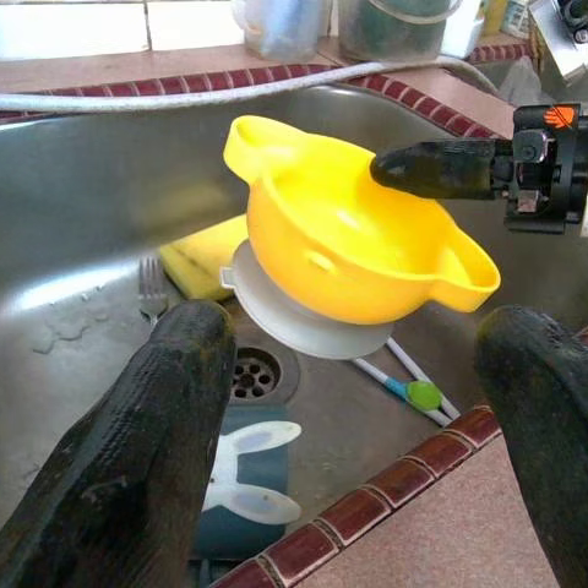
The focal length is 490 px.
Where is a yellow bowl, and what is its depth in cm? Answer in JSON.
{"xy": [370, 232], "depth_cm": 28.1}
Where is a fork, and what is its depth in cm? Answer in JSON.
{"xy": [152, 297], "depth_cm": 42.3}
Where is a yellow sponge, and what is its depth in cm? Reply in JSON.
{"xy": [192, 260], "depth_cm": 42.9}
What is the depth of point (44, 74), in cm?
36.0
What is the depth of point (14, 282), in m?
0.368
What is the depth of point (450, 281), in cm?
21.5
